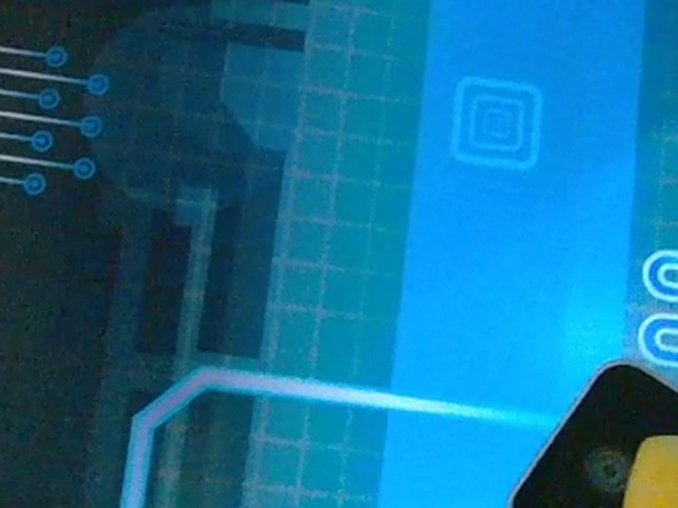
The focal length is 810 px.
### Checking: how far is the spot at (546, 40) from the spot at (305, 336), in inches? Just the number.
13.4

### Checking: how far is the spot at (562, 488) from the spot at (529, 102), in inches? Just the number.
23.8

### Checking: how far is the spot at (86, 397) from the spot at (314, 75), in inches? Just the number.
13.1

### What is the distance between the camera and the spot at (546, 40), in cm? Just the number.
73.5

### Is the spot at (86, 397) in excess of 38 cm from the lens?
Yes.

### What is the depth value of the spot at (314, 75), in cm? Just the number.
69.7

